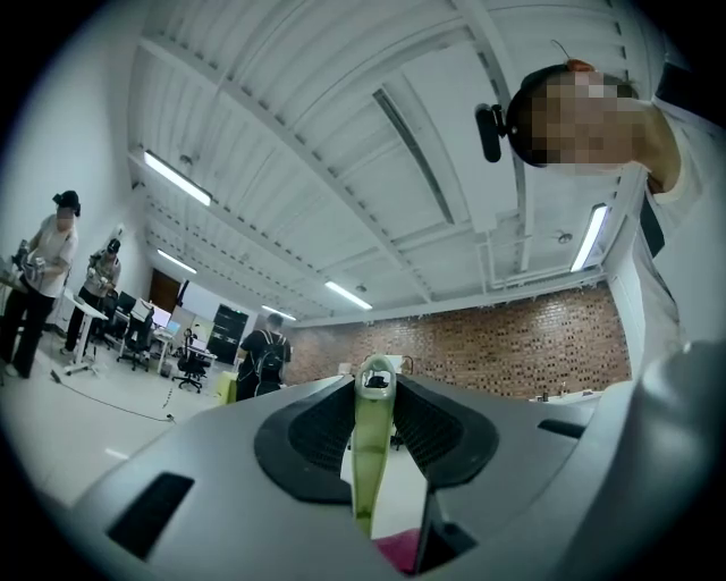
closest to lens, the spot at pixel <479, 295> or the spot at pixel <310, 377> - The spot at pixel <479, 295>
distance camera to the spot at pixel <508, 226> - 5.8 ft
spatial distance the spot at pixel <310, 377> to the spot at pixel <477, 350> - 14.7 ft
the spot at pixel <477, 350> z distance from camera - 8.3 ft
